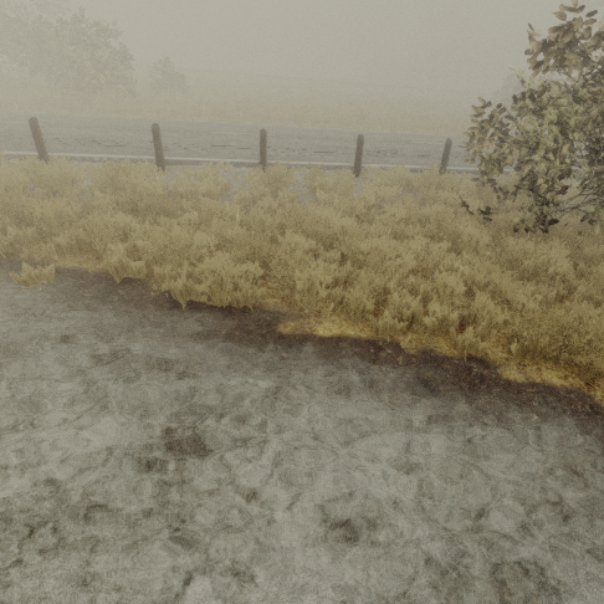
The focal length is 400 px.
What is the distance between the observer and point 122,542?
109 inches

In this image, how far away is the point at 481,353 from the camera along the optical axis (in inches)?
184

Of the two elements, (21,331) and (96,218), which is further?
(96,218)

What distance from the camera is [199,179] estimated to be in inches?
387

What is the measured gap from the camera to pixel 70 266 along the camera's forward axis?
6120 mm

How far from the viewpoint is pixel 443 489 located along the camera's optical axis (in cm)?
321

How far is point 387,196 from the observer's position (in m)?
8.63

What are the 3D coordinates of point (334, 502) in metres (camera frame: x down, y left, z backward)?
(1.61, -0.27, -3.07)

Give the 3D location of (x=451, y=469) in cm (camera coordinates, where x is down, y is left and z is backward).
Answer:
(148, -133, -336)

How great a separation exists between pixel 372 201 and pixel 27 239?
6124 millimetres

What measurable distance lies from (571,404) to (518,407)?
1.94ft

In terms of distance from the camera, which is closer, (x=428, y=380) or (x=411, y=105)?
(x=428, y=380)

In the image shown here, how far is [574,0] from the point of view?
5.38 meters

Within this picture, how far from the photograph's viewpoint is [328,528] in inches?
114

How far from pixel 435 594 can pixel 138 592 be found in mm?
1974

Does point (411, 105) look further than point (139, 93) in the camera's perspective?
Yes

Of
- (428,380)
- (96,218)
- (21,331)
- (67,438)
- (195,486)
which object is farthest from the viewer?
(96,218)

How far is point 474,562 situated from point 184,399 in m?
2.86

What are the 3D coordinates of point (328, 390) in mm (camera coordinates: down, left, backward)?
(946, -291, -4117)

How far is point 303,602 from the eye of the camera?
248cm

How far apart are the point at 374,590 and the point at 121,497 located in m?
2.01

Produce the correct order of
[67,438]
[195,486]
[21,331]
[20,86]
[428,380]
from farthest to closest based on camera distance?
[20,86], [21,331], [428,380], [67,438], [195,486]
